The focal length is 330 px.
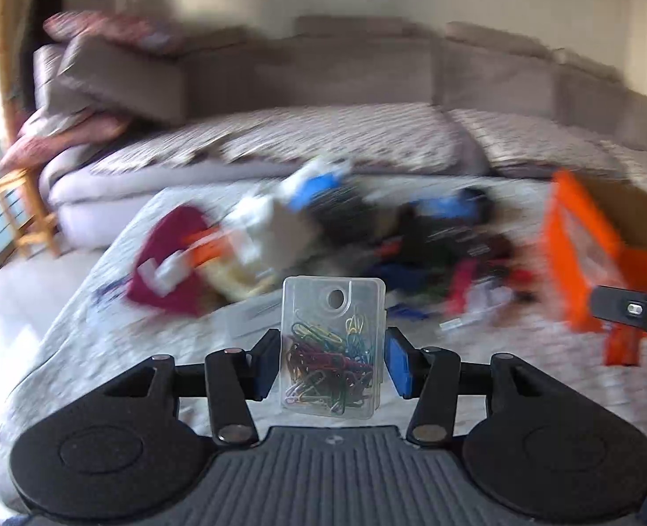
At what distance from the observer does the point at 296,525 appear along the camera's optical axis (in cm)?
4.0

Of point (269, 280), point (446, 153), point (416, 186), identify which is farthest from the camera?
point (446, 153)

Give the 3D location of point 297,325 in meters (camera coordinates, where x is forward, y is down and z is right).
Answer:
(0.138, 0.026, -0.011)

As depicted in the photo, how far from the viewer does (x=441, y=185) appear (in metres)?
0.46

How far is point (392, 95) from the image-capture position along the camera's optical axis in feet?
4.07

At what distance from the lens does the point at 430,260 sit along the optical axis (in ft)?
0.93

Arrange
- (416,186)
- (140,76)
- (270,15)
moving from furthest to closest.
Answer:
(270,15)
(140,76)
(416,186)

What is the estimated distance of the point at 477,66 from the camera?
1.15 meters

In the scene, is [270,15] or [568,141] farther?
[270,15]

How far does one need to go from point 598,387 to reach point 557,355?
0.164ft

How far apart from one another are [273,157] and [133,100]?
0.65m

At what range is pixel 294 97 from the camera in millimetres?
1255

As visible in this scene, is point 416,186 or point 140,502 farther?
point 416,186

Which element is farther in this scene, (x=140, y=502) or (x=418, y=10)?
(x=418, y=10)

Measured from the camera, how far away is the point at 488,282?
266 millimetres

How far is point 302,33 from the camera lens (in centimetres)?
113.1

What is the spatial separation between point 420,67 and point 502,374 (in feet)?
4.68

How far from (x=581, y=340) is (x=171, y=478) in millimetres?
312

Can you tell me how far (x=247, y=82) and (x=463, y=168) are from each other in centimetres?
95.7

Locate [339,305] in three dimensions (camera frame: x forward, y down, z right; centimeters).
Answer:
(13.8, 1.8, 0.7)

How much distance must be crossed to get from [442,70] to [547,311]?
1298 mm

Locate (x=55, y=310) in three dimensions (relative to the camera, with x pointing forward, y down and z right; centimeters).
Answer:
(84.4, 15.8, -91.1)

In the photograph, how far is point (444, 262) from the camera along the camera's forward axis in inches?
11.16
